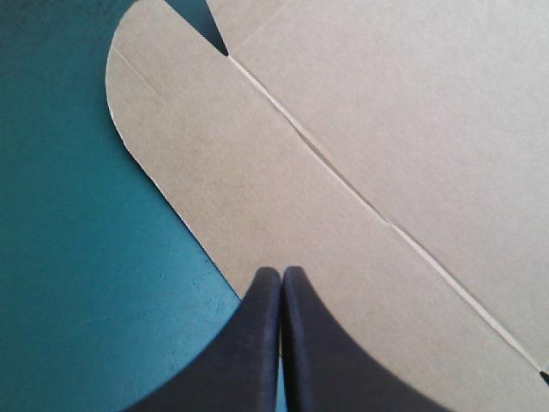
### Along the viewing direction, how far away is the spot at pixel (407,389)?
About 0.065m.

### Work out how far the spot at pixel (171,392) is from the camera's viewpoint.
About 0.064m.

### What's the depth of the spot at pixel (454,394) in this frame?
About 0.243m.

